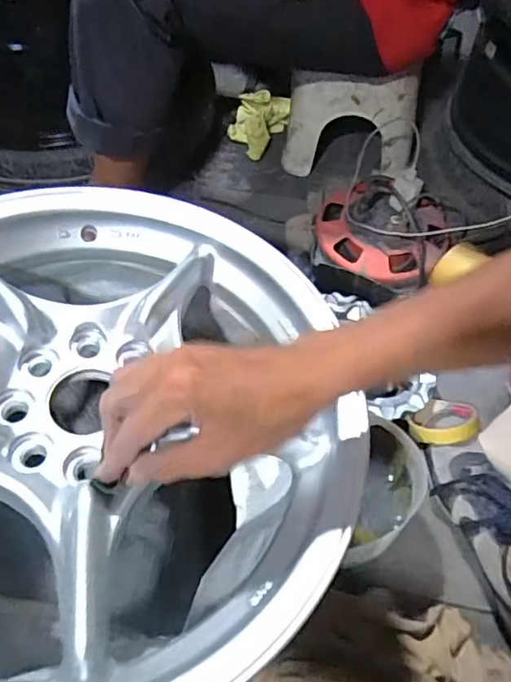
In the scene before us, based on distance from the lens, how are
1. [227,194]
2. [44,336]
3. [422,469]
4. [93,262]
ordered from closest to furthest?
1. [44,336]
2. [93,262]
3. [422,469]
4. [227,194]

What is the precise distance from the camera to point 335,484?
42.0 centimetres

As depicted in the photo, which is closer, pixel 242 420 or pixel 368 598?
pixel 242 420

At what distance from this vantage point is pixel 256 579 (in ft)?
1.291

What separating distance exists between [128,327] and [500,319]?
0.286 m

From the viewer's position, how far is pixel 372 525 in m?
0.656

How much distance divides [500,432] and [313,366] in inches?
9.57

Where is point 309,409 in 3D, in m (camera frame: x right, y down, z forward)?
(0.033, 0.040, 0.354)

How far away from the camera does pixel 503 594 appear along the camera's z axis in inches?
23.77

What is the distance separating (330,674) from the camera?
586 millimetres

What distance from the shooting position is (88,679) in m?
0.332

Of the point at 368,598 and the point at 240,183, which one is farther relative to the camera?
the point at 240,183

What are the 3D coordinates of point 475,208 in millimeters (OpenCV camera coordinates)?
(400, -241, 981)

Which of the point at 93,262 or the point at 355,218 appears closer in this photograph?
the point at 93,262

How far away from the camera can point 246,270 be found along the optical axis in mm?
524

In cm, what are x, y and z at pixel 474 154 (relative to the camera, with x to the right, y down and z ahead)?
(41.7, -35.5, 101.2)

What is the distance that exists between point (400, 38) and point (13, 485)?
71.8 cm

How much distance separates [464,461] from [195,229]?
1.373ft

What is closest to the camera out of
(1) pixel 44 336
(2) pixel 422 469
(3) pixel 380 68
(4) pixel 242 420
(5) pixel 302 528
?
(4) pixel 242 420

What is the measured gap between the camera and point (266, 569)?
15.66 inches

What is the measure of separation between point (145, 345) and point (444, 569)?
45.3 cm

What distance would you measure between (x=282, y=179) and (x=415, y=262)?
12.70 inches

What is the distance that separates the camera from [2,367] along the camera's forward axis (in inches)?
16.88
